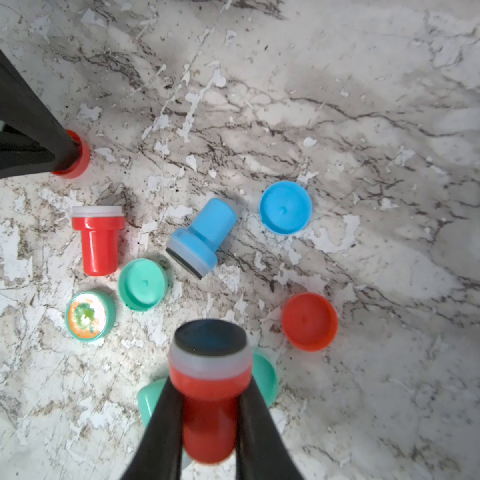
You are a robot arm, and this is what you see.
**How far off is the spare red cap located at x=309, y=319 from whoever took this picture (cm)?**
approximately 13.7cm

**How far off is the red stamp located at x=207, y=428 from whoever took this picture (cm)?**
approximately 7.6cm

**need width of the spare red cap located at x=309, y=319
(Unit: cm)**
approximately 2.8cm

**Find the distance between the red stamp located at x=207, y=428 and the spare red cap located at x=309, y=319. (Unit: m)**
approximately 0.081m

